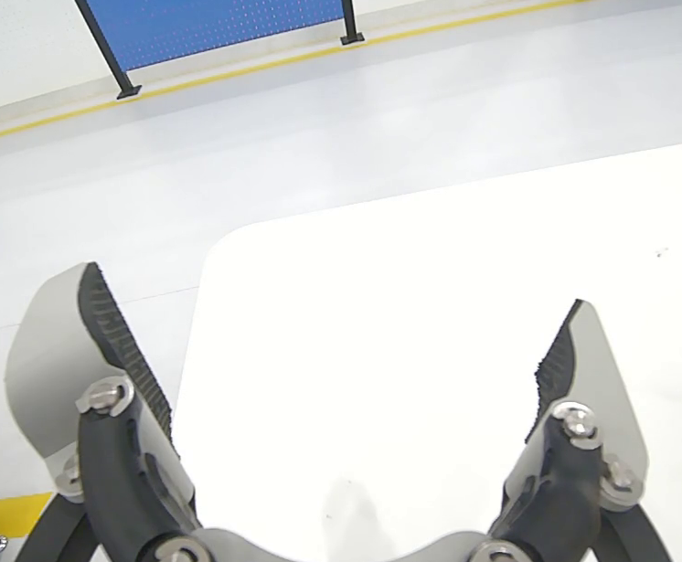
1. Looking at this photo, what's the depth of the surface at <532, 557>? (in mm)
Around 65 mm
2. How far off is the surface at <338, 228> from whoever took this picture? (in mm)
Around 422 mm
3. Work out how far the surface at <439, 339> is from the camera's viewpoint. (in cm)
Around 32.1 cm
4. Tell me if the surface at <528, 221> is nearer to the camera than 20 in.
Yes
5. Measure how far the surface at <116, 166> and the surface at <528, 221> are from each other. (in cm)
Around 214.9 cm
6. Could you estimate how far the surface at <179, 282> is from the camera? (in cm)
Around 144.5 cm
